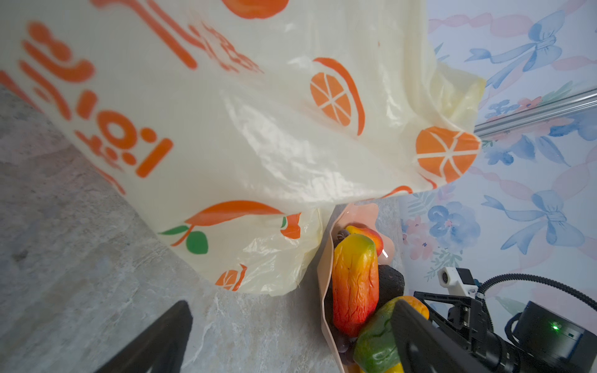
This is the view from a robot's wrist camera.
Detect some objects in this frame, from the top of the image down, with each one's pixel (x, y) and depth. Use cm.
- red yellow mango: [372, 234], 33.1 cm
- red yellow mango: [355, 273], 21.1 cm
- green orange papaya: [375, 351], 20.3 cm

